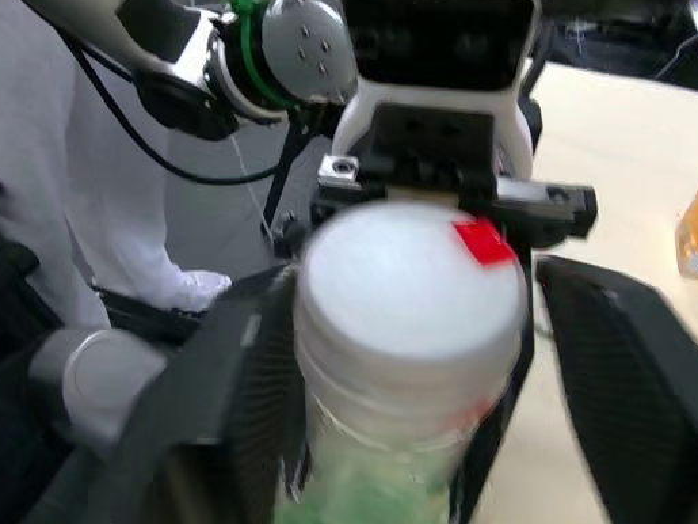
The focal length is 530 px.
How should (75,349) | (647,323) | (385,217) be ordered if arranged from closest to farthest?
(647,323) → (385,217) → (75,349)

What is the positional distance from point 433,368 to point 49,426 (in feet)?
1.459

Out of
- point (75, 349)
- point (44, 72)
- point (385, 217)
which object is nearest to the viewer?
point (385, 217)

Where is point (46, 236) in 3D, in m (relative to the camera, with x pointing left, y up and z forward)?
(0.393, 0.033, 0.700)

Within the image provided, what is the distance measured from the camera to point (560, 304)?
92 mm

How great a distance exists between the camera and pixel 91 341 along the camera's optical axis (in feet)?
1.387

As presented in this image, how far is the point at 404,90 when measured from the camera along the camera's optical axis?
0.133 metres

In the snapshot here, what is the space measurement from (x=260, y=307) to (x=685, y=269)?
0.376 meters

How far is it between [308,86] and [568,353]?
22.2 cm

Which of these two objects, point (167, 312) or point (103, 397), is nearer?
point (103, 397)

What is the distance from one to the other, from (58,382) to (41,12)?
25.6 cm

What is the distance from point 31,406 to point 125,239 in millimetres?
614

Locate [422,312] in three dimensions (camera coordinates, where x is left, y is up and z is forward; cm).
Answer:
(-1.2, -0.8, 8.5)

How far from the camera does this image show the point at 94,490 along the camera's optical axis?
0.220ft

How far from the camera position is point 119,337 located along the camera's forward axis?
443mm

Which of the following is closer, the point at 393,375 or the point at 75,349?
the point at 393,375

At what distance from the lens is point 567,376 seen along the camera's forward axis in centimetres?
8.9

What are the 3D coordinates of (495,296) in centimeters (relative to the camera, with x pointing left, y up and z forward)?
(-2.4, -0.6, 8.8)

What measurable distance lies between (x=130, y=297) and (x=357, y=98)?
1.122 metres

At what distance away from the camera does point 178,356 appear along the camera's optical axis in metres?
0.073

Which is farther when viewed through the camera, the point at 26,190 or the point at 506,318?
the point at 26,190

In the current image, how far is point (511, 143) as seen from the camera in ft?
0.477

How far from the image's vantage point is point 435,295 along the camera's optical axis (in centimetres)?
8.8
